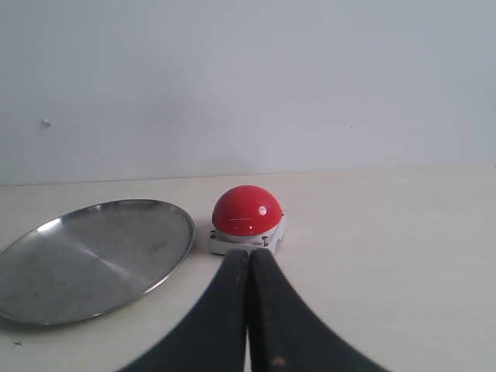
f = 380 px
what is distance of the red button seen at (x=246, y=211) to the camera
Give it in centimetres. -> It's roughly 46.5 cm from the lens.
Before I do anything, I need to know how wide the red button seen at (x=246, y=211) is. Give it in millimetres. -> Roughly 87 mm.
